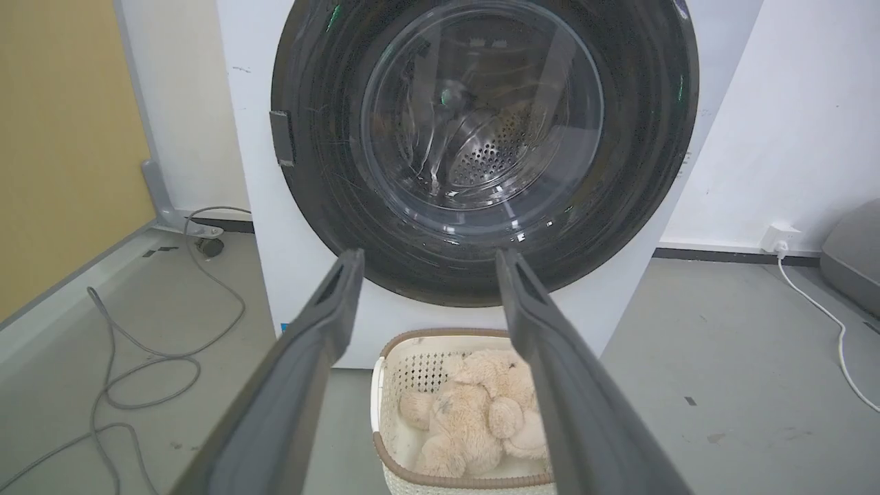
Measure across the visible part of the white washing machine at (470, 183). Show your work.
Physical size: about 60.5 cm
Edges: (247, 183), (684, 183)
Size in the image = 684 - 247 = 437 px
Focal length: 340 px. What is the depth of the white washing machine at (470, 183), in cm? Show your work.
Distance = focal length * physical size / size in the image = 340 * 60.5 / 437 = 47.1 cm
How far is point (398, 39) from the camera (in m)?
0.387
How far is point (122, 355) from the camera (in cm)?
65.4
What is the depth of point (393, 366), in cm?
56.1
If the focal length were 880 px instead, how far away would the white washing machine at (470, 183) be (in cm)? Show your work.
Distance = focal length * physical size / size in the image = 880 * 60.5 / 437 = 121.8 cm
